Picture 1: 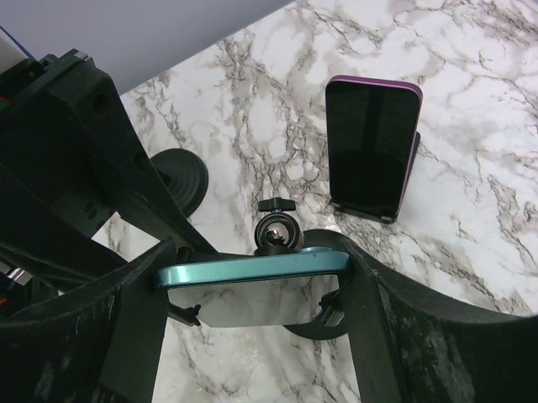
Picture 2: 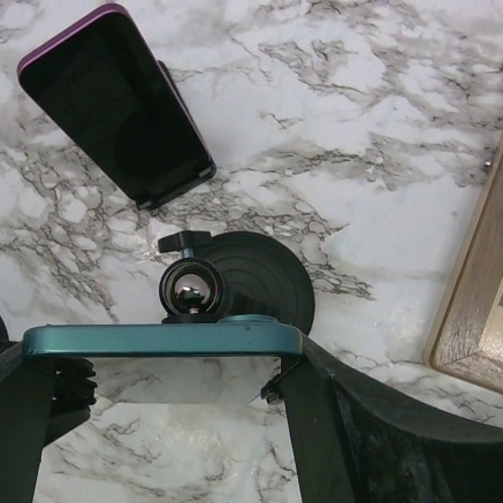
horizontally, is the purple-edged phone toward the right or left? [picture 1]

right

